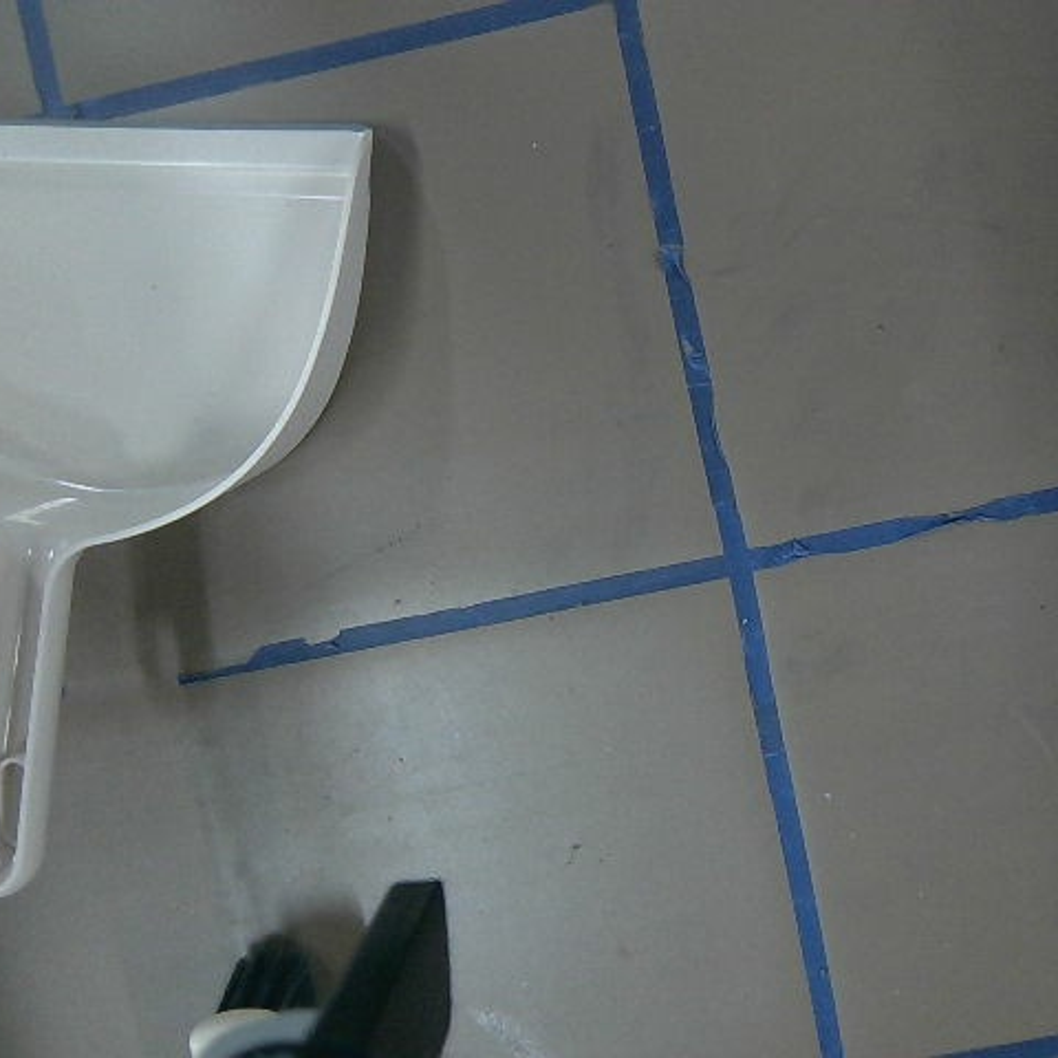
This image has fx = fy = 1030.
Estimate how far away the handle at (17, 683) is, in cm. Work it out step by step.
Real size: about 12.6 cm
Opposite edges: (8, 893), (24, 547)
Size in pixels = sqrt((24 - 8)^2 + (893 - 547)^2) = 346 px
Depth = focal length * real size / size in pixels = 1030 * 12.6 / 346 = 37.5 cm
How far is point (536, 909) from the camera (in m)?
0.46
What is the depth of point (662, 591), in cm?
43.8
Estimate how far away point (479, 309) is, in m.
0.43
